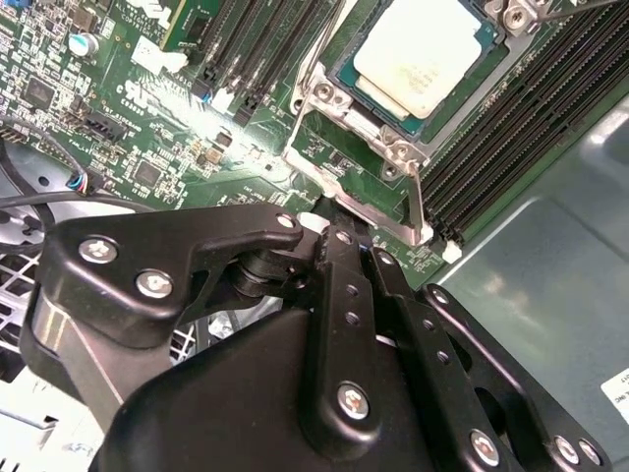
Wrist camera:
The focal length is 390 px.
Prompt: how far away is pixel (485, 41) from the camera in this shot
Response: 6.3 inches.

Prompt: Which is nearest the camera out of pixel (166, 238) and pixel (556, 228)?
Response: Pixel (166, 238).

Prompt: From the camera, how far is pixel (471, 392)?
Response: 3.1 inches.

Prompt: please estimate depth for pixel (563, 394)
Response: 5.3 inches.

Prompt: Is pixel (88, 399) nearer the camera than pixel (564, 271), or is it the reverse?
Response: Pixel (88, 399).

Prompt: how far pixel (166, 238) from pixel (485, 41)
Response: 6.0 inches.

